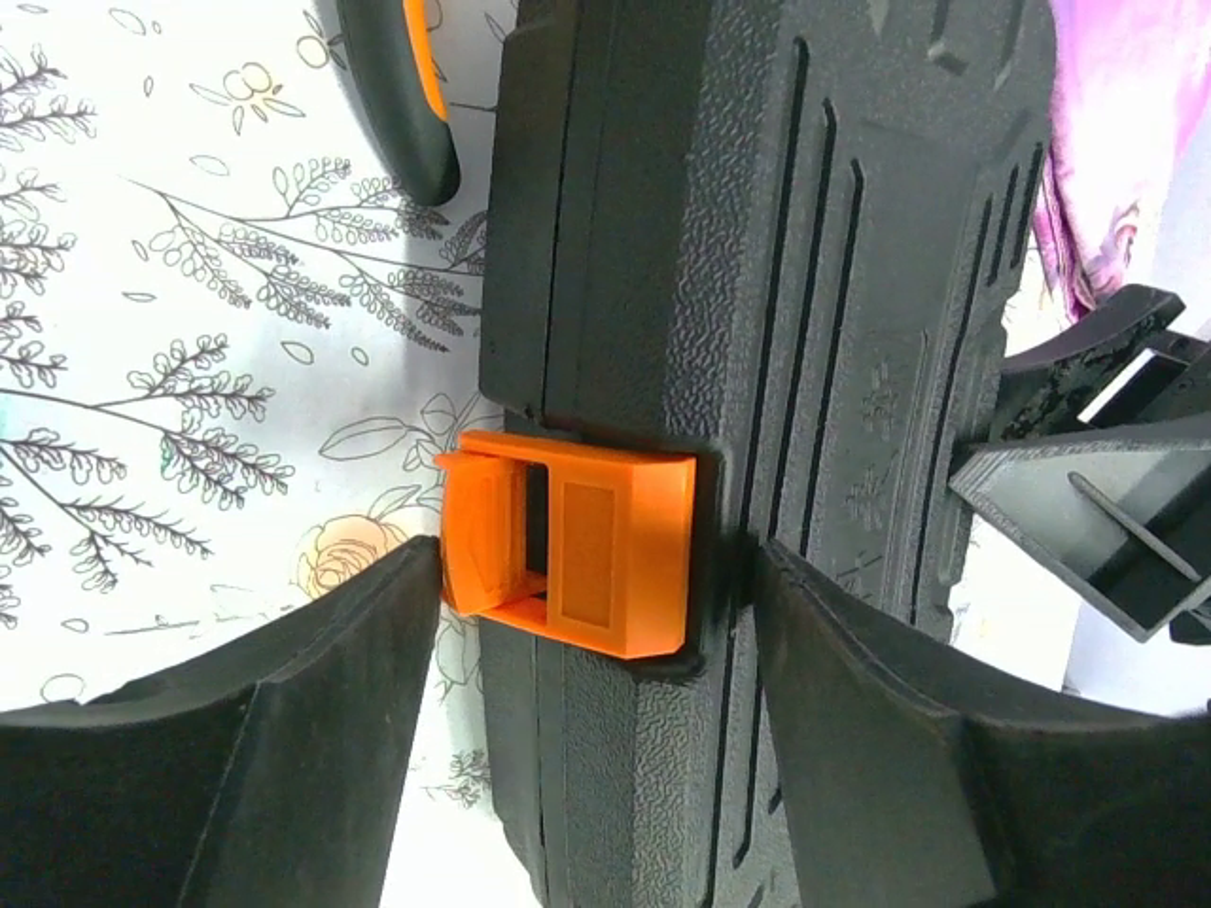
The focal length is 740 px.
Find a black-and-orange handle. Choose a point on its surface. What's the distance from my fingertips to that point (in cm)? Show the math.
Where the fingertips would meet: pixel (591, 555), depth ≈ 14.9 cm
Black-and-orange handle: pixel (388, 52), depth ≈ 13.8 cm
Ahead = object depth − fingertip depth = 13.8 − 14.9 = -1.1 cm
Right of the fingertips ≈ -3.8 cm
Down from the fingertips ≈ -9.6 cm
Straight-line distance = √(ahead² + right² + down²) = √((-1.1)² + (-3.8)² + (-9.6)²) = 10.4 cm
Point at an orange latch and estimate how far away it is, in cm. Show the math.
Position in the image: (612, 596)
Opposite edges: (442, 530), (690, 561)
Apparent size = √((690 − 442)² + (561 − 530)²) = 250 px
True size ≈ 4.5 cm
Depth = focal length × true size ÷ apparent size = 740 × 4.5 ÷ 250 = 13.3 cm
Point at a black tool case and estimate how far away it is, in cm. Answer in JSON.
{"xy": [763, 203], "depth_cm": 11.6}
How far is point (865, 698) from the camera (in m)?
0.084
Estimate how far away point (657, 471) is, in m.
0.120
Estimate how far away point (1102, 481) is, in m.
0.208
